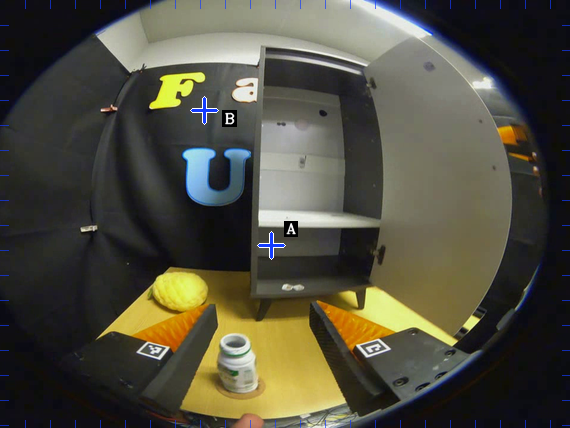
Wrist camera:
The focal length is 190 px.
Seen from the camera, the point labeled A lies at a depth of 70.9 centimetres.
